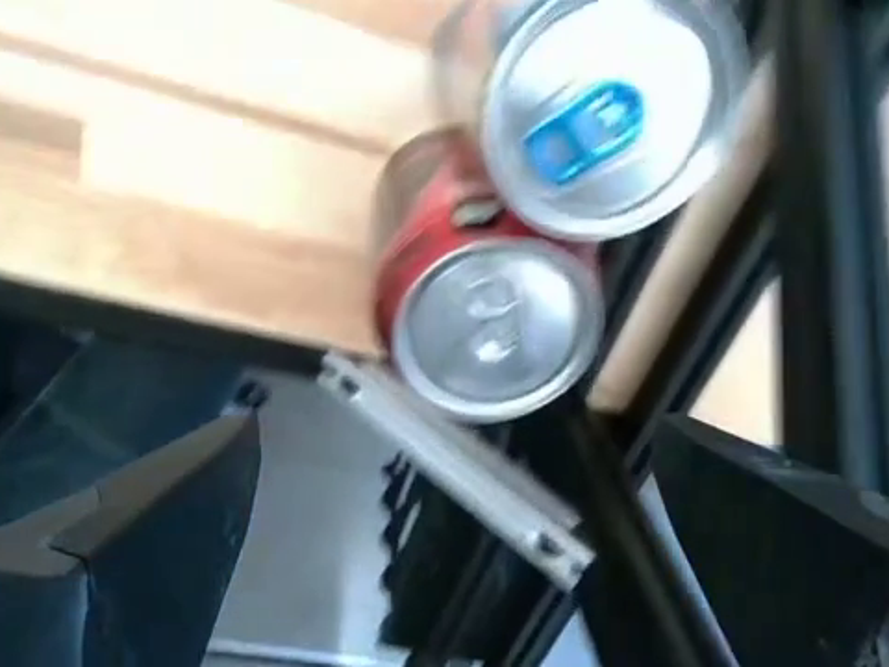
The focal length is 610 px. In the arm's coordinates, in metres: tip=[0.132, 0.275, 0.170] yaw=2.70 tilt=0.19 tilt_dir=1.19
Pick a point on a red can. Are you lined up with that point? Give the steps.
Red can: pixel (488, 288)
Going straight down, the gripper lands at: (438, 297)
Gap right in the image ~ 0.013 m
Gap up in the image ~ 0.002 m
Image right, in the arm's axes = (cos(yaw), sin(yaw)) = (cos(2.70), sin(2.70)) = (-0.904, 0.427)
Image up, in the arm's axes = (-sin(yaw), cos(yaw)) = (-0.427, -0.904)
Move = gap right * image right + gap up * image up = 0.013 * (-0.904, 0.427) + 0.002 * (-0.427, -0.904) = (-0.013, 0.004) m
Target = tip + move = (0.132, 0.275) + (-0.013, 0.004) = (0.119, 0.279) m
Distance to move = sqrt((-0.013)**2 + 0.004**2) = 0.014 m
Lined up (within 0.02 m)? 0.014 < 0.02, so yes
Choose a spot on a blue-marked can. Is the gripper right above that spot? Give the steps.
Blue-marked can: pixel (589, 86)
Going straight down, the gripper lands at: (438, 297)
Gap right in the image ~ 0.027 m
Gap up in the image ~ 0.053 m
Image right, in the arm's axes = (cos(yaw), sin(yaw)) = (cos(2.70), sin(2.70)) = (-0.904, 0.427)
Image up, in the arm's axes = (-sin(yaw), cos(yaw)) = (-0.427, -0.904)
Move = gap right * image right + gap up * image up = 0.027 * (-0.904, 0.427) + 0.053 * (-0.427, -0.904) = (-0.047, -0.036) m
Target = tip + move = (0.132, 0.275) + (-0.047, -0.036) = (0.085, 0.239) m
Distance to move = sqrt((-0.047)**2 + (-0.036)**2) = 0.059 m
Lined up (within 0.02 m)? 0.059 >= 0.02, so no
